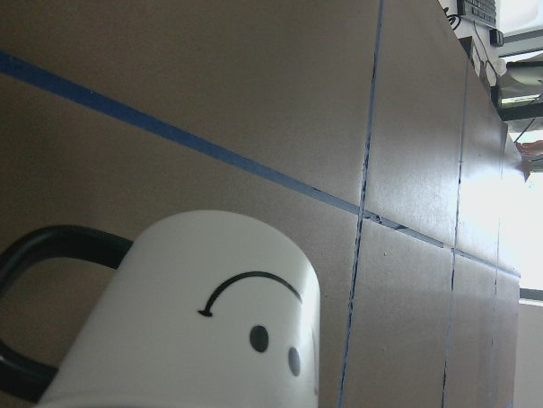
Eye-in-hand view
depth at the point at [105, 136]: 23.7 centimeters
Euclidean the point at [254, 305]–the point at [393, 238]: 46.4 centimeters
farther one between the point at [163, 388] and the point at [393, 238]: the point at [393, 238]
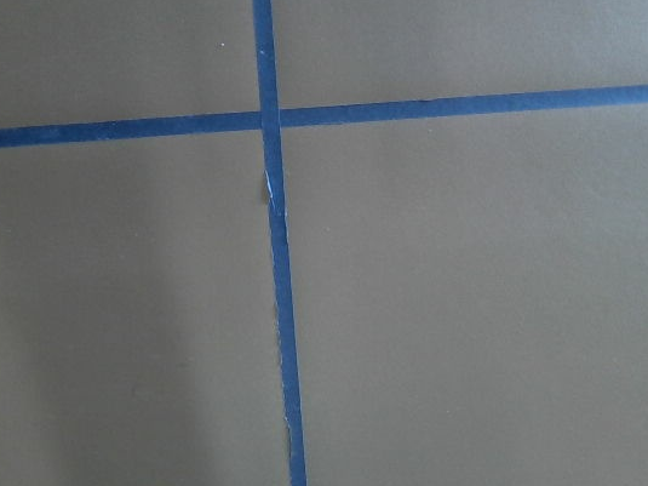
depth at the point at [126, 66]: 28.9 centimeters
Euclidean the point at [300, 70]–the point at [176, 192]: 9.2 centimeters
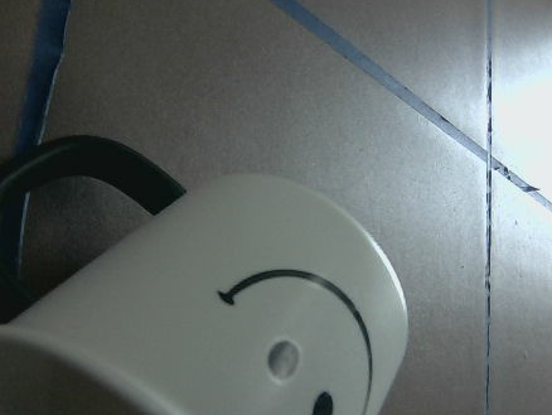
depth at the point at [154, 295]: 11.5 centimeters
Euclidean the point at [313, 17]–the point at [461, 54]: 20.9 centimeters
